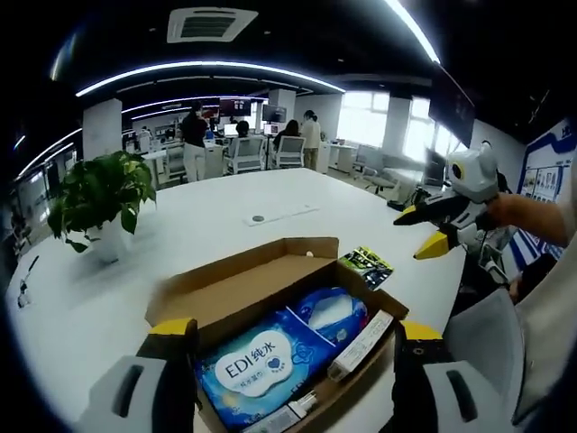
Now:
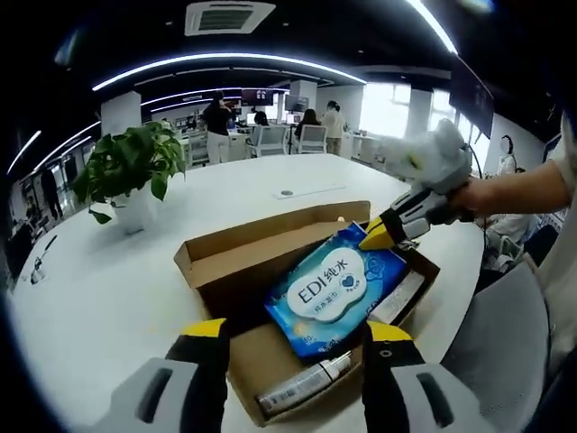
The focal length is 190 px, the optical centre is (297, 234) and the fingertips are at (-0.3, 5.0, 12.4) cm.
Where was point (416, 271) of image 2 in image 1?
[384, 311]
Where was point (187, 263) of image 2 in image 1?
[159, 309]
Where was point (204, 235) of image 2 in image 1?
[174, 276]
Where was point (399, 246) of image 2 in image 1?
[368, 288]
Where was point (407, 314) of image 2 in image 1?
[373, 357]
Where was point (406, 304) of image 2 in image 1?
[371, 347]
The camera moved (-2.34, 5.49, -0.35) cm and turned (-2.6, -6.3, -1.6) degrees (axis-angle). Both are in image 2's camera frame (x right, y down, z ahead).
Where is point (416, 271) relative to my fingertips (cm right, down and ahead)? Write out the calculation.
In image 1: (384, 311)
Lens distortion: too large to triangulate
Depth: about 25.2 cm
Right of the camera: about 18.5 cm
Down from the camera: about 5.6 cm
From the fingertips = (right, down, depth) - fingertips = (18.5, 5.6, 25.2) - (-0.3, 5.0, 12.4) = (18.8, 0.6, 12.8) cm
Is that point where the fingertips would close? no
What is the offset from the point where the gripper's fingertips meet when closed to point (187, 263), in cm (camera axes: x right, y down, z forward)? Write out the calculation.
In image 1: (159, 309)
Lens distortion: too large to triangulate
Depth: about 25.2 cm
Right of the camera: about -16.6 cm
Down from the camera: about 4.4 cm
From the fingertips = (right, down, depth) - fingertips = (-16.6, 4.4, 25.2) - (-0.3, 5.0, 12.4) = (-16.3, -0.6, 12.8) cm
Is that point where the fingertips would close? no
